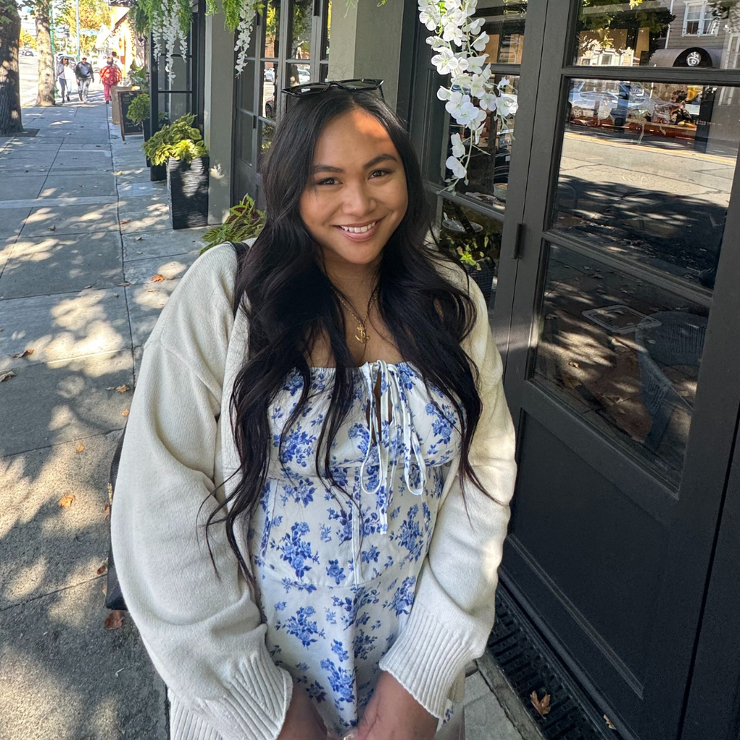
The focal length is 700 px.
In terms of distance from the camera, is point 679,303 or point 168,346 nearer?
point 168,346

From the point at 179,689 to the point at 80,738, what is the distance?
1433 millimetres

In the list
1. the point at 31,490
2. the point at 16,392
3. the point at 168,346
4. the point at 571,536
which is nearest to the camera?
the point at 168,346

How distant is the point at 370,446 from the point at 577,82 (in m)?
1.69

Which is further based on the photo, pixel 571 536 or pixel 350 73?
pixel 350 73

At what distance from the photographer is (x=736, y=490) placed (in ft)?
6.17

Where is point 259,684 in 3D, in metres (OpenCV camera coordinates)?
(-0.22, 0.62, 1.38)

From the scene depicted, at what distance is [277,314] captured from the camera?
1.45 meters

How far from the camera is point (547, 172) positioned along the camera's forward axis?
257 cm

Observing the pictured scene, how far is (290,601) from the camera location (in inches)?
58.1

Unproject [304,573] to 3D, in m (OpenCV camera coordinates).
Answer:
(-0.14, 0.42, 1.46)

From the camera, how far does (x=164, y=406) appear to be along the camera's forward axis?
1.36 meters

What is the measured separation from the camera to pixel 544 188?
260cm

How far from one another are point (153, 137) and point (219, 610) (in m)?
10.0

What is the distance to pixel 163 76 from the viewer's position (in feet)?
49.6

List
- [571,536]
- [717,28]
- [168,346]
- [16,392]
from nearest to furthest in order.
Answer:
[168,346]
[717,28]
[571,536]
[16,392]

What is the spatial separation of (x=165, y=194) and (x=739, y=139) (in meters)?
10.7

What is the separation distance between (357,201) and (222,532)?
0.74m

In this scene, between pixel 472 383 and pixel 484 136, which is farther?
pixel 484 136

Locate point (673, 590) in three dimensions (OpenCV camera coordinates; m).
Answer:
(0.92, 0.67, 2.12)

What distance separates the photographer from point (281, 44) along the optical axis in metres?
6.48

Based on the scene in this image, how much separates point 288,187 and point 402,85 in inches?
102

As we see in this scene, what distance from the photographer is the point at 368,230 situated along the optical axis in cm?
154
